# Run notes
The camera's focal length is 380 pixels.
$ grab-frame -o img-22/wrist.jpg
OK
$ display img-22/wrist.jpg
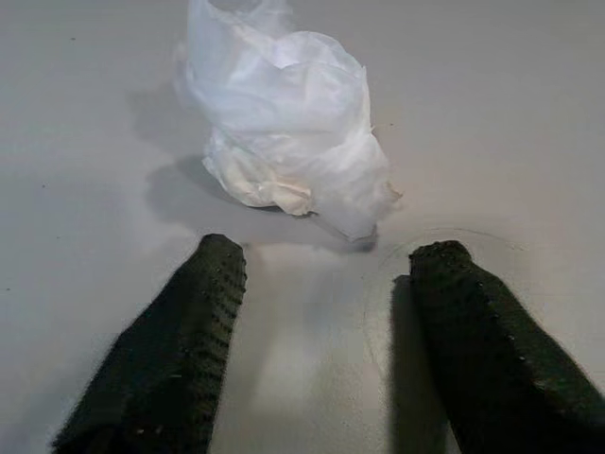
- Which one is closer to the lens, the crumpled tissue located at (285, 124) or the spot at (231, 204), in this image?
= crumpled tissue located at (285, 124)
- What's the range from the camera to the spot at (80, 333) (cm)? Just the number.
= 9.0
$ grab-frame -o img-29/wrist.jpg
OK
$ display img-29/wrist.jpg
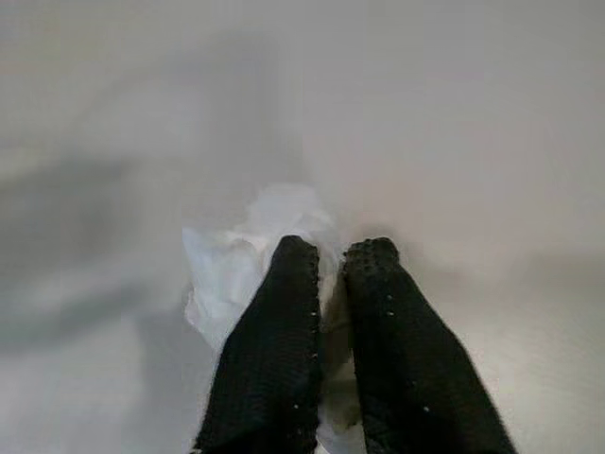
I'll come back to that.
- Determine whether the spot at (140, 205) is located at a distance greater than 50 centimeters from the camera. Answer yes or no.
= no
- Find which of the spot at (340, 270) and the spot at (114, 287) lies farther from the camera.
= spot at (114, 287)
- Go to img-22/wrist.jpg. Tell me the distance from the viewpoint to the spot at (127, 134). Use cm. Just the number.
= 13.0
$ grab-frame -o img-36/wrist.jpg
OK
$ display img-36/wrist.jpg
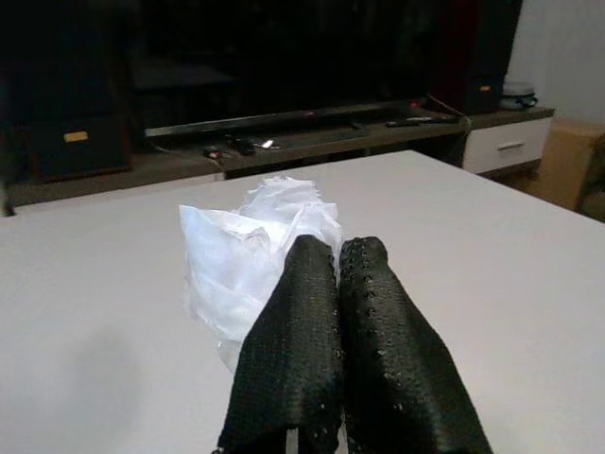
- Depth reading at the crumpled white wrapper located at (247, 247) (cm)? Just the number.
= 11.3
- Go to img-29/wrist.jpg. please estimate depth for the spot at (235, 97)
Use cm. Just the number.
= 23.2
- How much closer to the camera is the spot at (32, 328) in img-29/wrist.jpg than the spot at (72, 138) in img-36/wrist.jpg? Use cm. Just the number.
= 71.8
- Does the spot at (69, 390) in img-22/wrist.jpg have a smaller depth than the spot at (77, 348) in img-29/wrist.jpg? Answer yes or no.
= yes
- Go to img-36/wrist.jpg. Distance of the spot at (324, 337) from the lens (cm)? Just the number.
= 6.1
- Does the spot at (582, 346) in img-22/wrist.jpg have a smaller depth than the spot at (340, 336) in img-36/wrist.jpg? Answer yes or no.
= no
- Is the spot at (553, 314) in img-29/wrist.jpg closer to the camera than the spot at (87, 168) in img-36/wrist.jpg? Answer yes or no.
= yes
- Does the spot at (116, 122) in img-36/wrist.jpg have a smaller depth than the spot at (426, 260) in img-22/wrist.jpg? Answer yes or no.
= no
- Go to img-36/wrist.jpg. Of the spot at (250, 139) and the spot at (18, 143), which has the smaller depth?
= spot at (18, 143)
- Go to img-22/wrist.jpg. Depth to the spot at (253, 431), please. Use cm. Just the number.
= 8.1
